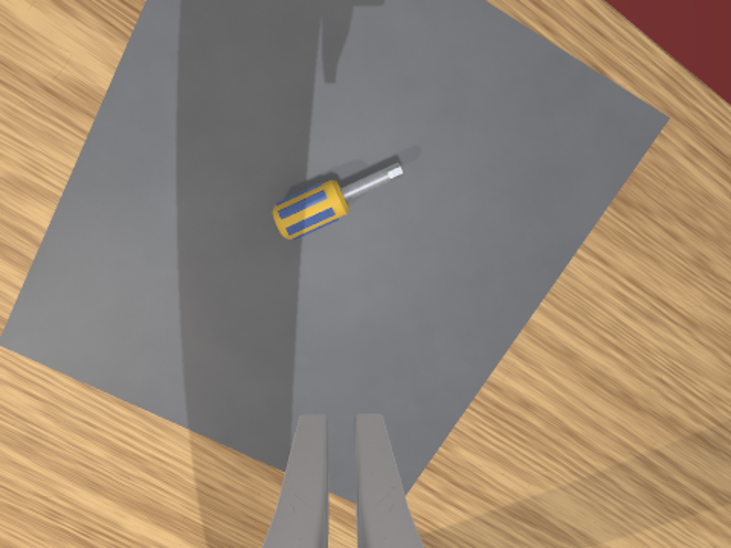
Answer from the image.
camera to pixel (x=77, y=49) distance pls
about 360 mm
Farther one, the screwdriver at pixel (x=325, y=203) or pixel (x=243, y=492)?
pixel (x=243, y=492)
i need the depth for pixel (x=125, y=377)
about 440 mm
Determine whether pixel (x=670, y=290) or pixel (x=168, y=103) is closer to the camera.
pixel (x=168, y=103)
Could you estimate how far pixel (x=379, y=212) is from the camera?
about 412 mm
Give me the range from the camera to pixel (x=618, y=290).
about 449 mm
